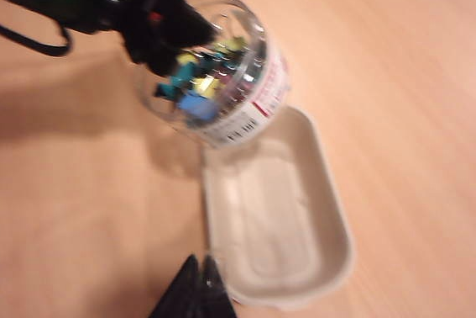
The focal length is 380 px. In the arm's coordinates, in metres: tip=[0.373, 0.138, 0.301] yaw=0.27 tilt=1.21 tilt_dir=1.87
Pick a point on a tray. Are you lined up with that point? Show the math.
Tray: at (277, 217)
Spot straight below the gripper: below the image
Offset right in the image ~ 0.031 m
Offset up in the image ~ 0.121 m
Image right, in the arm's axes = (cos(yaw), sin(yaw)) = (cos(0.27), sin(0.27)) = (0.964, 0.267)
Image up, in the arm's axes = (-sin(yaw), cos(yaw)) = (-0.267, 0.964)
Move = offset right * image right + offset up * image up = 0.031 * (0.964, 0.267) + 0.121 * (-0.267, 0.964) = (-0.002, 0.125) m
New position = tip + move = (0.373, 0.138) + (-0.002, 0.125) = (0.371, 0.263) m
Distance to move = sqrt((-0.002)**2 + 0.125**2) = 0.125 m
Lined up (within 0.02 m)? 0.125 >= 0.02, so no
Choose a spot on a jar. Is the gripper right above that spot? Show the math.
Jar: at (222, 87)
Spot straight below the gripper: below the image
Offset right in the image ~ -0.008 m
Offset up in the image ~ 0.150 m
Image right, in the arm's axes = (cos(yaw), sin(yaw)) = (cos(0.27), sin(0.27)) = (0.964, 0.267)
Image up, in the arm's axes = (-sin(yaw), cos(yaw)) = (-0.267, 0.964)
Move = offset right * image right + offset up * image up = -0.008 * (0.964, 0.267) + 0.150 * (-0.267, 0.964) = (-0.048, 0.142) m
New position = tip + move = (0.373, 0.138) + (-0.048, 0.142) = (0.325, 0.280) m
Distance to move = sqrt((-0.048)**2 + 0.142**2) = 0.150 m
Lined up (within 0.02 m)? 0.150 >= 0.02, so no
